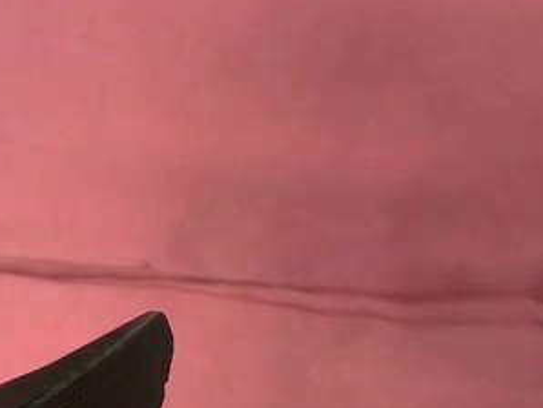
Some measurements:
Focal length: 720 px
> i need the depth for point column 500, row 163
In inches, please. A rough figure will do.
It's about 7 inches away.
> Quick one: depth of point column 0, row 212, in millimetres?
The camera is 237 millimetres from point column 0, row 212.
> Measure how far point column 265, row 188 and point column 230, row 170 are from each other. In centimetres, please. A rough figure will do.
The distance is about 1 centimetre.
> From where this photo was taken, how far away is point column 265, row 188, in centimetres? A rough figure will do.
It's roughly 21 centimetres from the lens.
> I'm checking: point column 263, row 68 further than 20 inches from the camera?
No
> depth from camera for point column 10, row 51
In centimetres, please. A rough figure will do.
The depth is 22 centimetres.
